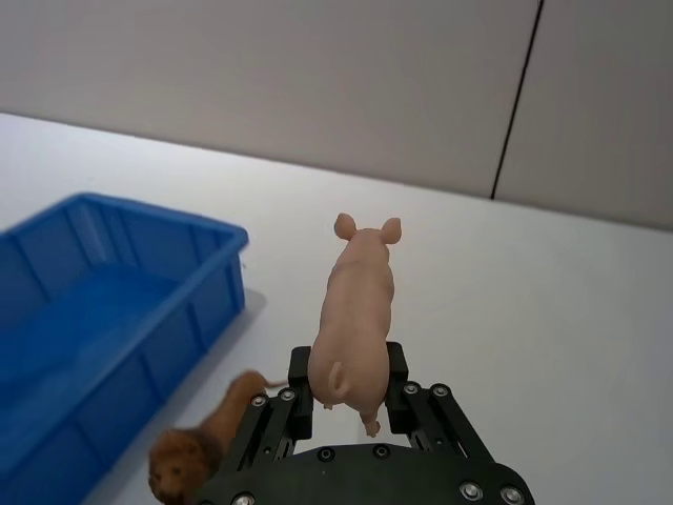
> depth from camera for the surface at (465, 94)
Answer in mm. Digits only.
457
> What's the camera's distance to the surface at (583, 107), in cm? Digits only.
42.0
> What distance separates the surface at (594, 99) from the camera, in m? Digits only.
0.412
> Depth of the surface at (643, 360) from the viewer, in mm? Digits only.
311
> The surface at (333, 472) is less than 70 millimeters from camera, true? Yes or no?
no
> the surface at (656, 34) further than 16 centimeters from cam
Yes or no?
yes
